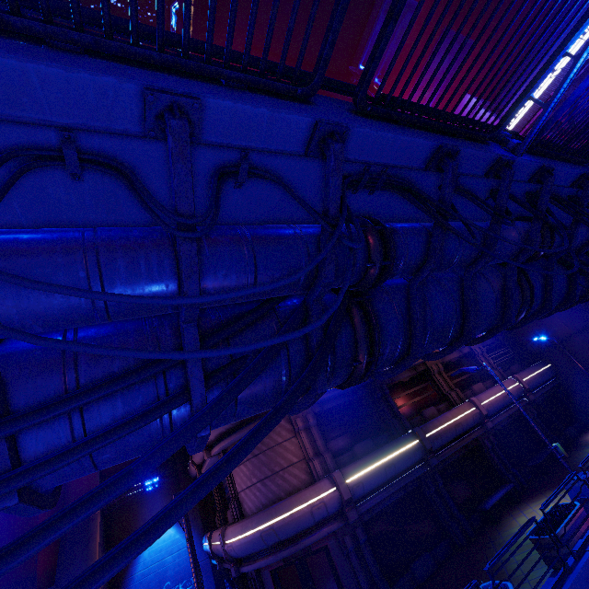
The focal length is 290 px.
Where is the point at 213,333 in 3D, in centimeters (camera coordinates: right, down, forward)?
(-90, 43, 326)

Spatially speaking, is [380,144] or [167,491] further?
[167,491]

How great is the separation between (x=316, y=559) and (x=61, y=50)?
15.9 metres

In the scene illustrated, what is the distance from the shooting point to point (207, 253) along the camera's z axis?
2789mm

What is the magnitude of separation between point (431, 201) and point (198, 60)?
125 inches

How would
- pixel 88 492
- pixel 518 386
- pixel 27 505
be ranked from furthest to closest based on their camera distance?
pixel 518 386 > pixel 27 505 > pixel 88 492

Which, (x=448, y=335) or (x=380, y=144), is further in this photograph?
(x=448, y=335)

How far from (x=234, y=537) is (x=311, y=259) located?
1379 centimetres

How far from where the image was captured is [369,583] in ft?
36.3

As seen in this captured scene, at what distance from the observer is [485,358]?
2119cm

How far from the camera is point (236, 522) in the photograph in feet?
43.8

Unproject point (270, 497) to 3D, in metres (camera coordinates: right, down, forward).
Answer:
(-1.04, 8.67, 12.58)

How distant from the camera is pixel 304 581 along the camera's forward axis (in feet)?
38.3

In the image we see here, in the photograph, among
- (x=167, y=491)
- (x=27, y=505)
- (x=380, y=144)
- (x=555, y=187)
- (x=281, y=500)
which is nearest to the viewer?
(x=27, y=505)

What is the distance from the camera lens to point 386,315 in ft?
15.1

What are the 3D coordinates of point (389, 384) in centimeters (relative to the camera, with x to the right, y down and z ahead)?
(561, 528, 1734)

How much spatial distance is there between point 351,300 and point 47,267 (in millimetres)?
3451

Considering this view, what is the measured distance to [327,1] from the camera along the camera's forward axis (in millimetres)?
47938

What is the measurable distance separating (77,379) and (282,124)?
303 cm

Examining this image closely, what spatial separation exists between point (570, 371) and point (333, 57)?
61562 mm

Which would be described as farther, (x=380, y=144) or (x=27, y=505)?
(x=380, y=144)

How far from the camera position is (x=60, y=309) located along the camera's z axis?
2.30m

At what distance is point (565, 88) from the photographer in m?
4.31
